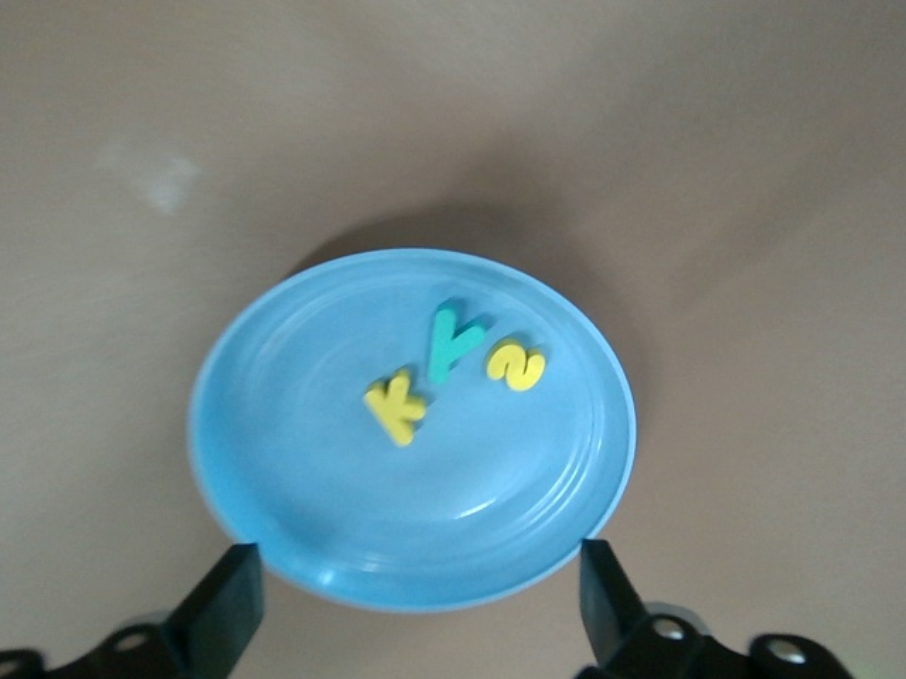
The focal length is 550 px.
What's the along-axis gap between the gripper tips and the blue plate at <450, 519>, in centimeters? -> Projected onto the approach axis, the distance from the fingertips to the blue plate at <450, 519> comes to 11.9 cm.
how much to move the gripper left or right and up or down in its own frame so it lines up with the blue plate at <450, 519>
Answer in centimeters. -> The sideways and vertical offset from the gripper's axis to the blue plate at <450, 519> is 0.7 cm to the right and 3.9 cm down.
